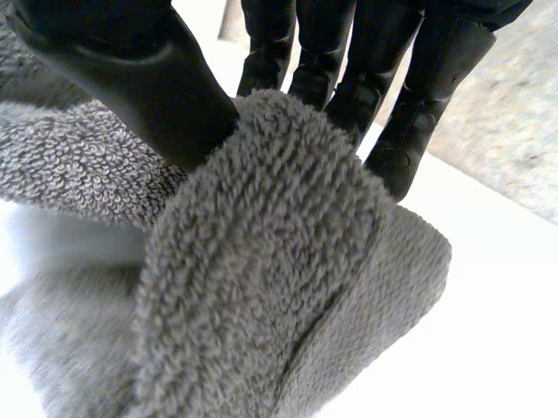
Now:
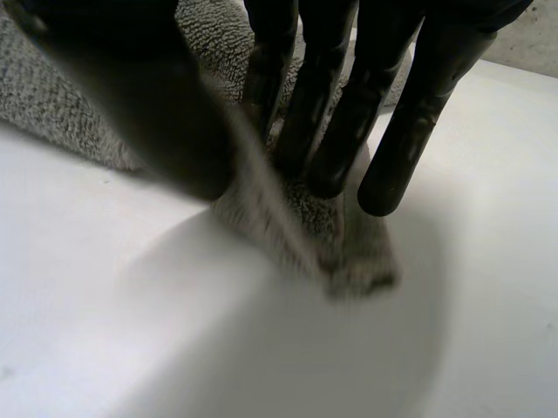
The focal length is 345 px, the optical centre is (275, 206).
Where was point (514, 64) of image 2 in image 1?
[510, 197]
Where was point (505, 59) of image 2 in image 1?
[502, 191]
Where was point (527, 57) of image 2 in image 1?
[522, 195]
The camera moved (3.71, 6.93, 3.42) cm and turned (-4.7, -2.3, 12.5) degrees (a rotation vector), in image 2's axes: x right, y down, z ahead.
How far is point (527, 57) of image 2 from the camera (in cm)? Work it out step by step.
Match in image 1: (522, 195)
Lens distortion: small
With the camera's turn undone = (522, 195) rotated by (4.7, 2.3, -12.5) degrees = (535, 109)
Shift in y = 109 − 57 = 52 px
Pixels from centre = 109 − 206 = -97 px
Depth = (focal length × move down − pixels from centre × move ahead) ÷ shift = (345 × 6.93 − (-97) × 3.42) ÷ 52 = (2390.85 − (-331.74)) ÷ 52 = 2722.59 ÷ 52 = 52.4 cm
